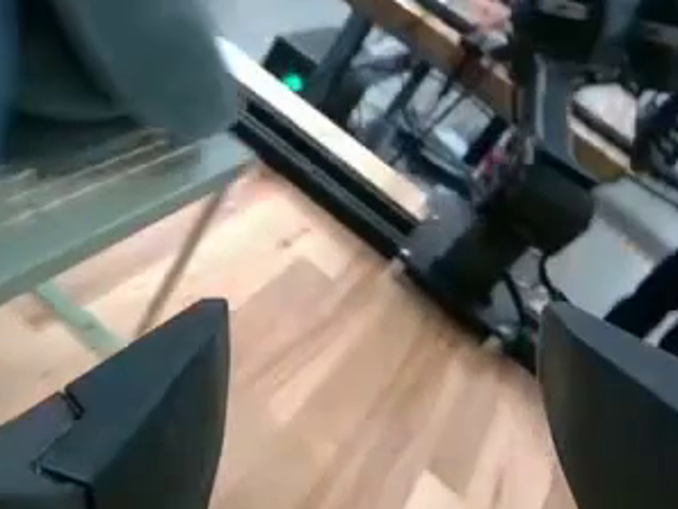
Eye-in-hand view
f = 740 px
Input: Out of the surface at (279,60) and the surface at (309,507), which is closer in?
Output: the surface at (309,507)
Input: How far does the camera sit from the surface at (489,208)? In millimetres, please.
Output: 643 millimetres
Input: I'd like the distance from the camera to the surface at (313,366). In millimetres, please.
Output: 521 millimetres
